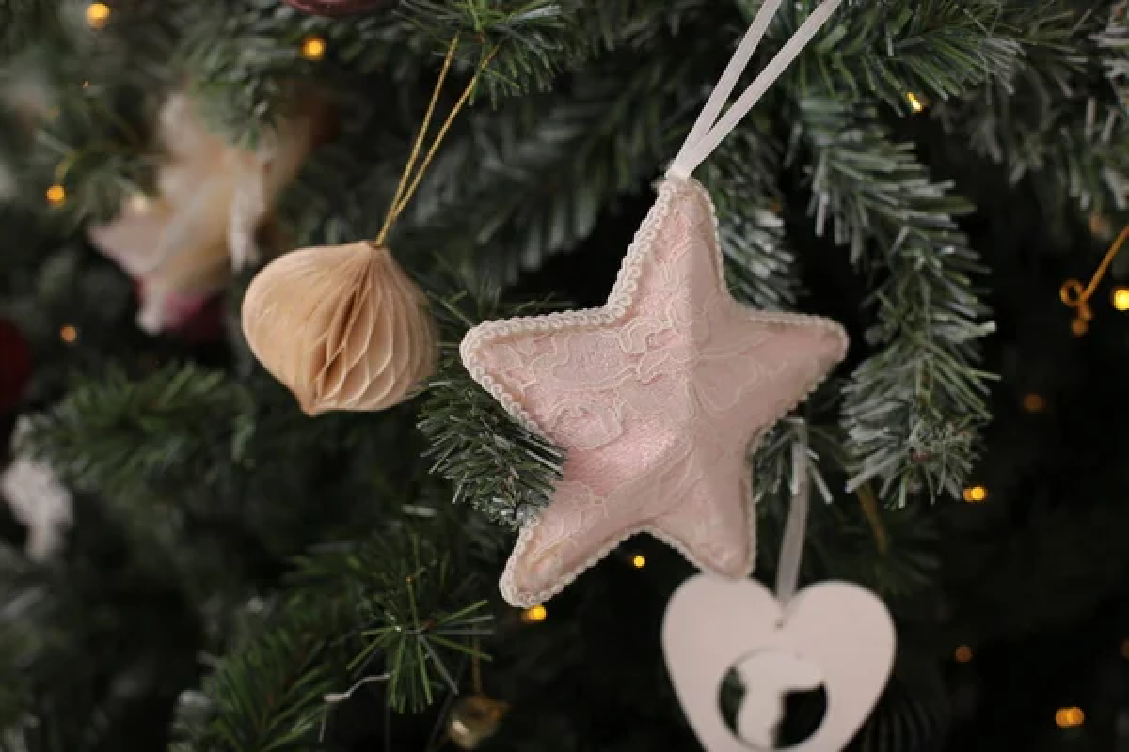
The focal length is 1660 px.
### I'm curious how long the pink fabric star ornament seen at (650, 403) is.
About 11.7 cm.

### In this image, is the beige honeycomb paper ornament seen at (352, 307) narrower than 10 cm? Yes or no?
Yes.

